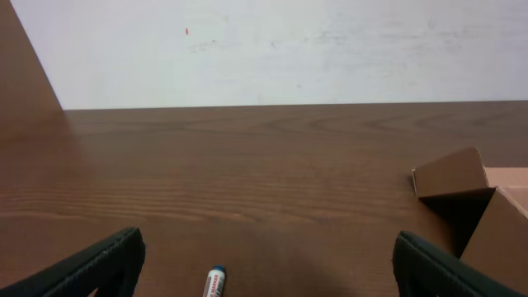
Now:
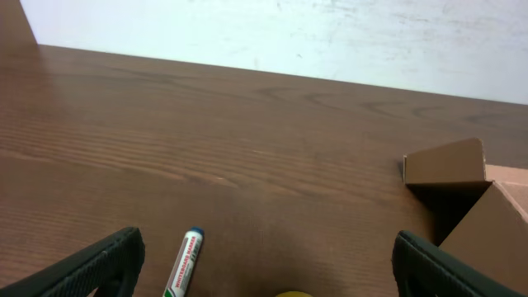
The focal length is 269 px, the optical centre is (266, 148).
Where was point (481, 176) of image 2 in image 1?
[484, 183]
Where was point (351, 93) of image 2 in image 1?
[353, 114]
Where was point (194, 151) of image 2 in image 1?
[210, 191]
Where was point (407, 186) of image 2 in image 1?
[420, 199]
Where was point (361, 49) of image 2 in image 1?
[357, 72]
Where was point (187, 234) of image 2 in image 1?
[210, 273]
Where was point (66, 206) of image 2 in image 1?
hidden
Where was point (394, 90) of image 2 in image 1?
[396, 105]
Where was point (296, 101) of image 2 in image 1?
[301, 130]
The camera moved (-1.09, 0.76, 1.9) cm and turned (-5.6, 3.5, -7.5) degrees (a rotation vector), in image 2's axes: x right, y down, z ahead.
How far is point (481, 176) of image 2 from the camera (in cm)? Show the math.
Match in image 1: (484, 183)
Lens distortion: small
With the camera's turn undone = (484, 183) rotated by (5.6, -3.5, 7.5) degrees = (451, 181)
Parallax in x = 451 - 481 = -30 px
Pixels from centre = 451 - 266 = 185 px
Depth = (focal length * move right - pixels from centre * move ahead) / parallax = (269 * (-1.09) - 185 * 1.9) / (-30) = (-293.21 - 351.5) / (-30) = -644.71 / (-30) = 21.5 cm
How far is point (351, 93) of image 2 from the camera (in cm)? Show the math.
Match in image 1: (353, 114)
Lens distortion: small
With the camera's turn undone = (353, 114) rotated by (5.6, -3.5, 7.5) degrees = (342, 98)
Parallax in x = 342 - 351 = -9 px, too small to triangulate
Estimated depth: about 53.5 cm
